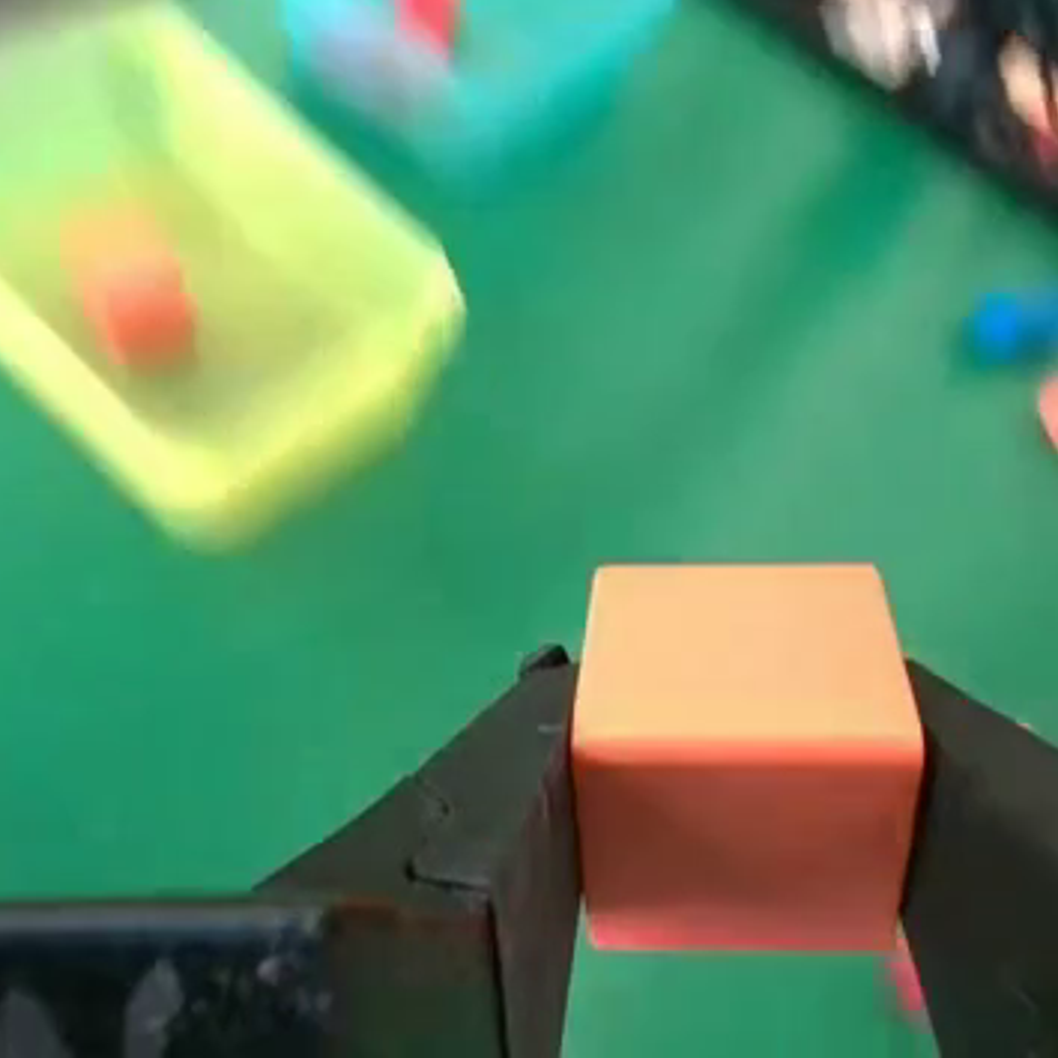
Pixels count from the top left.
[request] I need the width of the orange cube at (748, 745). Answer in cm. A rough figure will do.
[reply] 3 centimetres
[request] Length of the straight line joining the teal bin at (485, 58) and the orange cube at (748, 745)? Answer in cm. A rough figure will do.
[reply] 52 centimetres
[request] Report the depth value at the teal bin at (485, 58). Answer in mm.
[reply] 516 millimetres
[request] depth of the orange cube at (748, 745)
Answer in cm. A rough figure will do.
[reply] 8 centimetres
